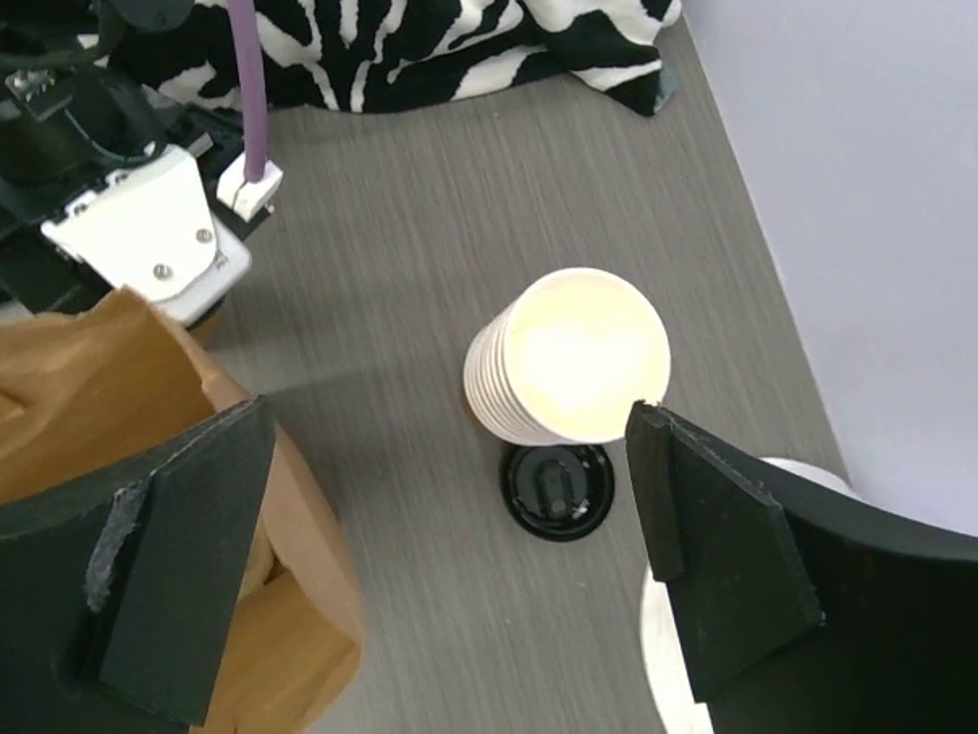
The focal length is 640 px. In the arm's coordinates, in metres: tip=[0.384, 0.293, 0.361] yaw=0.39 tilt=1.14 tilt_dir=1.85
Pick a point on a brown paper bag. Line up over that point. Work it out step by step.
Brown paper bag: pixel (57, 398)
Spot straight below the gripper: (351, 481)
Offset right in the picture ≈ -0.114 m
Offset up in the picture ≈ 0.014 m
Picture right, in the arm's axes = (cos(yaw), sin(yaw)) = (cos(0.39), sin(0.39)) = (0.925, 0.380)
Picture up, in the arm's axes = (-sin(yaw), cos(yaw)) = (-0.380, 0.925)
Move = offset right · picture right + offset up · picture up = -0.114 · (0.925, 0.380) + 0.014 · (-0.380, 0.925) = (-0.111, -0.030) m
New position = tip + move = (0.384, 0.293) + (-0.111, -0.030) = (0.273, 0.263) m
Distance to move = √((-0.111)² + (-0.030)²) = 0.115 m
Lined up before moving (within 0.02 m)? 0.115 ≥ 0.02, so no
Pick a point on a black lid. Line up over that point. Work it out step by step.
Black lid: pixel (560, 487)
Spot straight below the gripper: (351, 481)
Offset right in the picture ≈ 0.160 m
Offset up in the picture ≈ -0.003 m
Picture right, in the arm's axes = (cos(yaw), sin(yaw)) = (cos(0.39), sin(0.39)) = (0.925, 0.380)
Picture up, in the arm's axes = (-sin(yaw), cos(yaw)) = (-0.380, 0.925)
Move = offset right · picture right + offset up · picture up = 0.160 · (0.925, 0.380) + (-0.003) · (-0.380, 0.925) = (0.149, 0.058) m
New position = tip + move = (0.384, 0.293) + (0.149, 0.058) = (0.533, 0.351) m
Distance to move = √(0.149² + 0.058²) = 0.160 m
Lined up before moving (within 0.02 m)? 0.160 ≥ 0.02, so no
